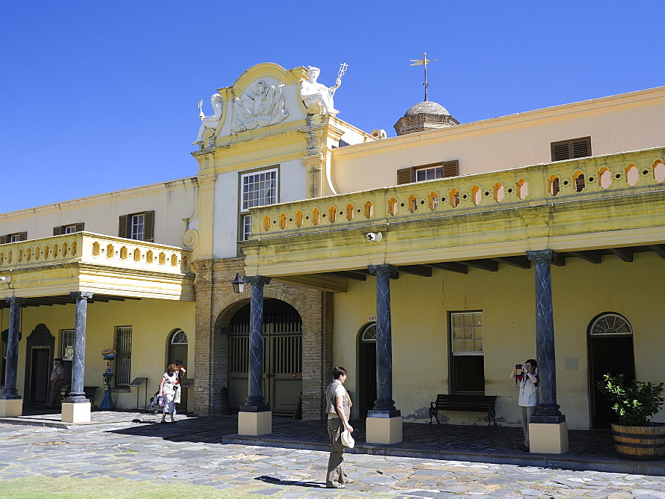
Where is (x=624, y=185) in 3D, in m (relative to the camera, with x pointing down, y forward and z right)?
(-1.08, 11.48, 4.90)

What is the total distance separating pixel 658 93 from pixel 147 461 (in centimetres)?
1269

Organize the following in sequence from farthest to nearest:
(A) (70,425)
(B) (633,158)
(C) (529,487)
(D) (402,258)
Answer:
(A) (70,425) > (D) (402,258) > (B) (633,158) > (C) (529,487)

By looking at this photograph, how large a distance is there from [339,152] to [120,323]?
31.6ft

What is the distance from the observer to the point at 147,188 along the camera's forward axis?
22.9m

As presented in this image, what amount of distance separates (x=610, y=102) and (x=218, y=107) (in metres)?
11.5

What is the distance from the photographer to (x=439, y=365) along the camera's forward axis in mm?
16901

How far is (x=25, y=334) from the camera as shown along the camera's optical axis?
26.0m

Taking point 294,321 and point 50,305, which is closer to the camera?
point 294,321

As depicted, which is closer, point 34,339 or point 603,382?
point 603,382

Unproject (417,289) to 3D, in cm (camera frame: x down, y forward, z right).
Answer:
(102, 1749, 215)

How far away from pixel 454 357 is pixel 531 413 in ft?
16.3

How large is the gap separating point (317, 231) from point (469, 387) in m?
5.53

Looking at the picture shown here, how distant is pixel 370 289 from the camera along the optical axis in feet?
59.5

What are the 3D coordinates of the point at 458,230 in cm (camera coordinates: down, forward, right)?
(-35, 1301, 239)

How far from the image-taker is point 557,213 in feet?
39.2

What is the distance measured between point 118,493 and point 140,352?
13598mm

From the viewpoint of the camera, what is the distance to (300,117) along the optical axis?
64.1ft

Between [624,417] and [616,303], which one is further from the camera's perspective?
[616,303]

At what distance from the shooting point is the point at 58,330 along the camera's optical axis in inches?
980

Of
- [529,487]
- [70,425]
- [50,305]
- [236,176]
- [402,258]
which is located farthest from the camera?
[50,305]

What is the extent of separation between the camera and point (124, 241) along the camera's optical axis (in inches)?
762

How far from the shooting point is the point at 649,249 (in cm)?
1368
